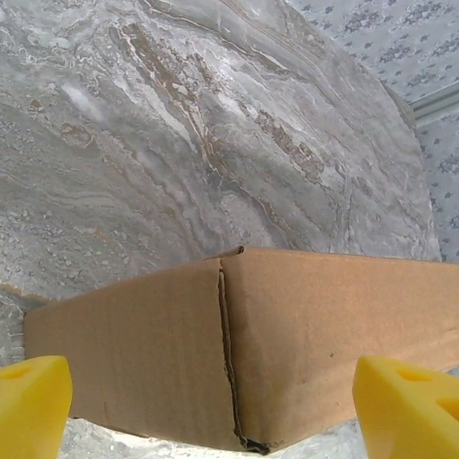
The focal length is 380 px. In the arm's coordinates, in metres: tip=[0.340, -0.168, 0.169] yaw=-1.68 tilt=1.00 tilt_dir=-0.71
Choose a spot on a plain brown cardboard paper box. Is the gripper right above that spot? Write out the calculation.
Plain brown cardboard paper box: at (230, 350)
Going straight down, the gripper lands at: (20, 367)
Error right in the picture ~ 0.009 m
Error up in the picture ~ 0.006 m
Picture right, in the arm's axes = (cos(yaw), sin(yaw)) = (cos(-1.68), sin(-1.68)) = (-0.109, -0.994)
Picture up, in the arm's axes = (-sin(yaw), cos(yaw)) = (0.994, -0.109)
Move = error right * picture right + error up * picture up = 0.009 * (-0.109, -0.994) + 0.006 * (0.994, -0.109) = (0.005, -0.010) m
Target = tip + move = (0.340, -0.168) + (0.005, -0.010) = (0.345, -0.178) m
Length of the move = sqrt(0.005**2 + (-0.010)**2) = 0.011 m
Lined up (within 0.02 m)? 0.011 < 0.02, so yes
